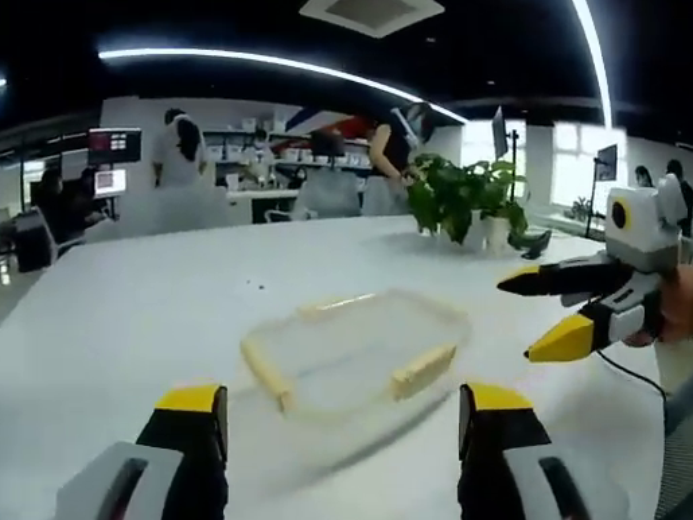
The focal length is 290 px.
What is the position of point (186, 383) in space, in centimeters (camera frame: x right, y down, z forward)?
(-15.2, 11.6, 22.0)

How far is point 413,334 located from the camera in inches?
13.29

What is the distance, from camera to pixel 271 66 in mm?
3889

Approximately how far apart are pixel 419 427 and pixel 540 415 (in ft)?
0.387

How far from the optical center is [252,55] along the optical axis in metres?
2.930

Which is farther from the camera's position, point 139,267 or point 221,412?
point 139,267

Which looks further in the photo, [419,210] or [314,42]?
[314,42]

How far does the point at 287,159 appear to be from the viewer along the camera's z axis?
16.874 ft

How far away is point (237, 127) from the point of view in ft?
16.019

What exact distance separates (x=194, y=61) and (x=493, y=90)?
4996 mm

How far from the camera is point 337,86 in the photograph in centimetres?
489.3

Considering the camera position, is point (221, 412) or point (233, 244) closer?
point (221, 412)

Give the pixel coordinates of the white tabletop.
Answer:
(109, 318)

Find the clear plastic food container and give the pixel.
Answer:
(349, 353)

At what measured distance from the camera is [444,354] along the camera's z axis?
0.181 metres

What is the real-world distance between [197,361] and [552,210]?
5976 millimetres

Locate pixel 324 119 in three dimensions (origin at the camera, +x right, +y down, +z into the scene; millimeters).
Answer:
(-476, -2981, 5532)

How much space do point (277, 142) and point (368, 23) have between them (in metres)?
3.504

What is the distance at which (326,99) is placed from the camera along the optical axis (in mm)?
5336
